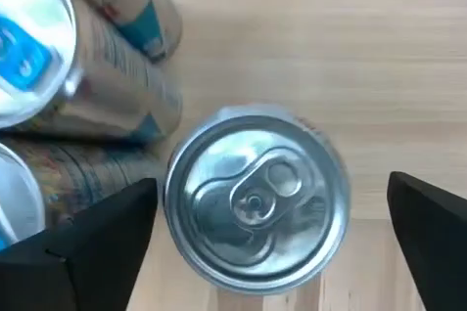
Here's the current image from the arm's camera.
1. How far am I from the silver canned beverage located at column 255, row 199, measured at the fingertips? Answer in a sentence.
From the fingertips, the distance to the silver canned beverage located at column 255, row 199 comes to 1.3 centimeters.
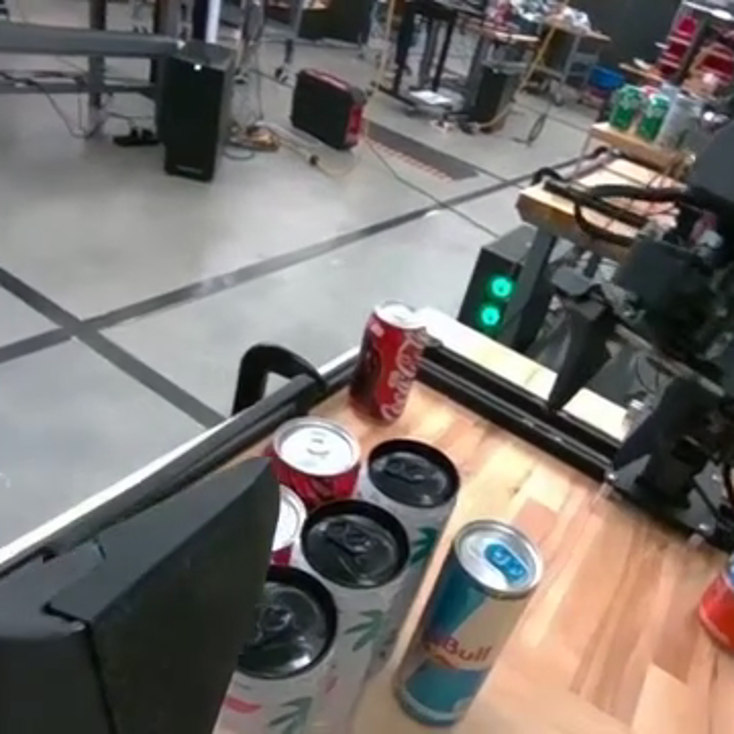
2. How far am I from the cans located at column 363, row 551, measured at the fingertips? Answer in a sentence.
From the fingertips, the distance to the cans located at column 363, row 551 comes to 22.2 centimeters.
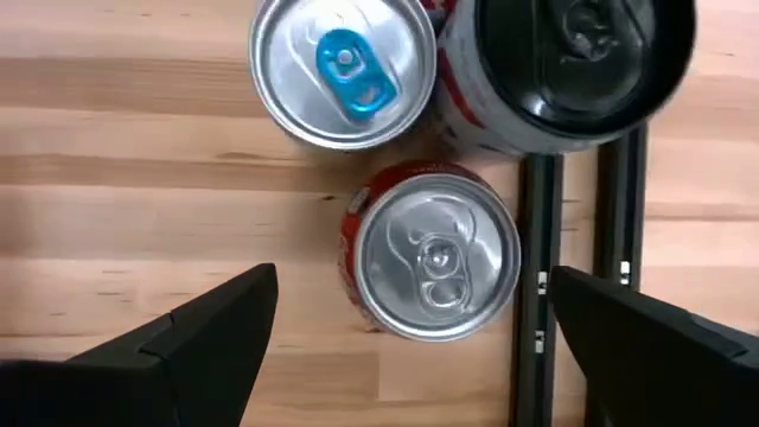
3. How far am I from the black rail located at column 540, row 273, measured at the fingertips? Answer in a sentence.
From the fingertips, the distance to the black rail located at column 540, row 273 comes to 15.7 centimeters.
